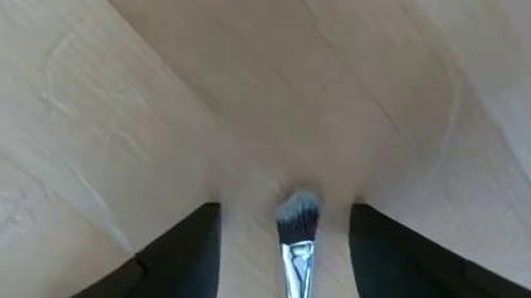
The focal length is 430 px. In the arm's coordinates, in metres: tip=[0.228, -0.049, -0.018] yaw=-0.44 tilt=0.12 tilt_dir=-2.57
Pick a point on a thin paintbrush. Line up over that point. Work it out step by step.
Thin paintbrush: pixel (294, 278)
Going straight down, the gripper lands at: (291, 222)
Error right in the image ≈ 0.001 m
Error up in the image ≈ -0.017 m
Image right, in the arm's axes = (cos(yaw), sin(yaw)) = (cos(-0.44), sin(-0.44)) = (0.905, -0.426)
Image up, in the arm's axes = (-sin(yaw), cos(yaw)) = (0.426, 0.905)
Move = error right * image right + error up * image up = 0.001 * (0.905, -0.426) + (-0.017) * (0.426, 0.905) = (-0.006, -0.016) m
Target = tip + move = (0.228, -0.049) + (-0.006, -0.016) = (0.222, -0.065) m
Distance to move = sqrt((-0.006)^2 + (-0.016)^2) = 0.017 m
Lined up before moving (within 0.02 m)? 0.017 < 0.02, so yes
